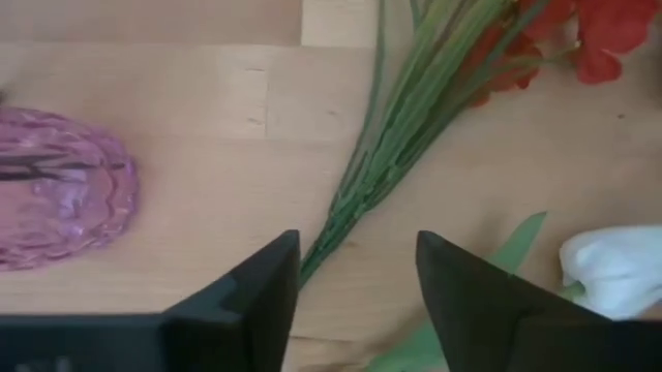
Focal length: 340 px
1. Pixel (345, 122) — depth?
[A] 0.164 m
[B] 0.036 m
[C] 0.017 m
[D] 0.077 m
[A]
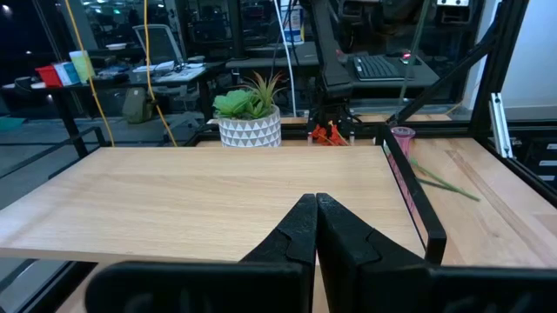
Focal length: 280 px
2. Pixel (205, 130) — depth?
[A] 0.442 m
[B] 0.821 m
[B]
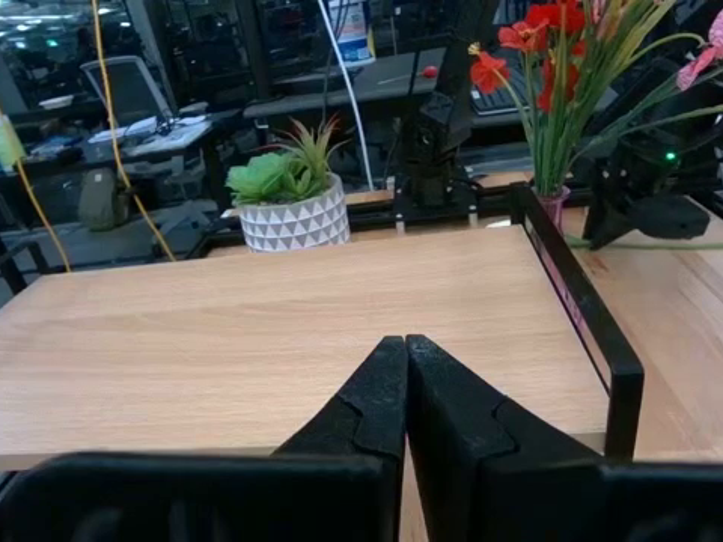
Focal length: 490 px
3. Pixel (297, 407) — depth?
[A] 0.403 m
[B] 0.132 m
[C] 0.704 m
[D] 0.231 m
[D]
